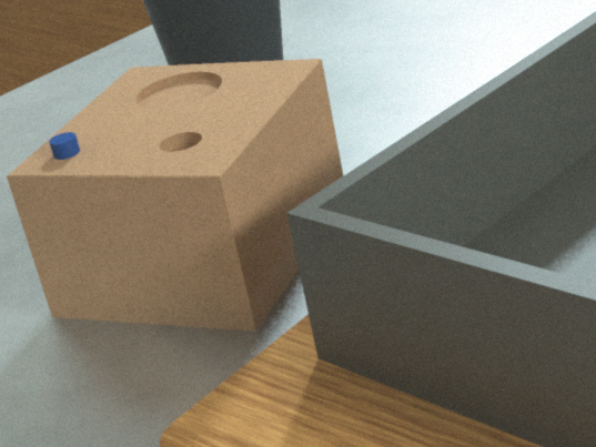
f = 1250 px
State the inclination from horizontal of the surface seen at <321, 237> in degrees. ~90°
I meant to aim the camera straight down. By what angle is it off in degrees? ~62°
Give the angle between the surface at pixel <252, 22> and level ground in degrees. ~83°
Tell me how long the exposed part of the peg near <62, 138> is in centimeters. ~0.7 centimetres
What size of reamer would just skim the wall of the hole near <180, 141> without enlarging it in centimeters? ~1.7 centimetres
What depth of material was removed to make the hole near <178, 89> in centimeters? ~0.4 centimetres
